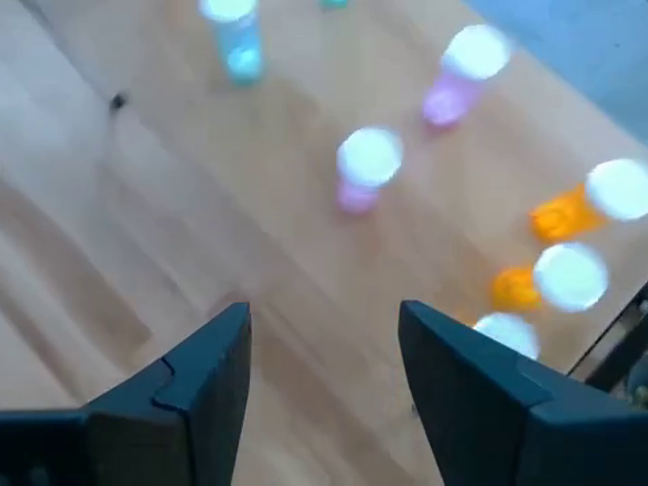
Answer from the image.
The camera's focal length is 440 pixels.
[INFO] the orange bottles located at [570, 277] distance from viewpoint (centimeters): 18.9
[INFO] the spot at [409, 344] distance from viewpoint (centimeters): 10.0
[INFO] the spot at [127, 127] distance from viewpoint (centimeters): 41.5
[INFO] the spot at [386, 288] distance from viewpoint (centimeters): 24.7
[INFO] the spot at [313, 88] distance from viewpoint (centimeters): 27.1
